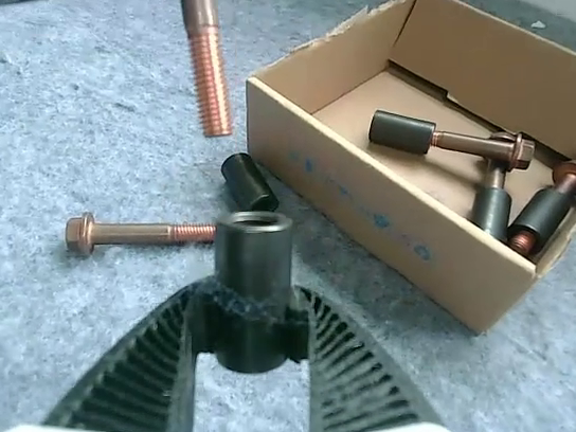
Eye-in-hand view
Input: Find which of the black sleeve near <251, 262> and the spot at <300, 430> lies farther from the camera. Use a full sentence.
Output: In terms of distance to the camera, between the black sleeve near <251, 262> and the spot at <300, 430> the larger belongs to the spot at <300, 430>.
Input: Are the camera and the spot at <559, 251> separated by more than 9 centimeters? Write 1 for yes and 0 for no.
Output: 1
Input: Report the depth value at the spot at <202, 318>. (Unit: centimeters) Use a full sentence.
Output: Along the camera's viewing axis, the spot at <202, 318> is 10.5 centimeters out.
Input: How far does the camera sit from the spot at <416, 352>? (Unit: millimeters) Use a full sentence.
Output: The spot at <416, 352> appears at a camera distance of 205 millimeters.
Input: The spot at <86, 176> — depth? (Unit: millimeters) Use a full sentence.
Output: The distance between the lens and the spot at <86, 176> is 254 millimeters.
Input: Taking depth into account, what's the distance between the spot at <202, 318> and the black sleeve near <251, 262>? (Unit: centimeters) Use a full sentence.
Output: The black sleeve near <251, 262> lies at a distance from the spot at <202, 318> of about 1.7 centimeters.
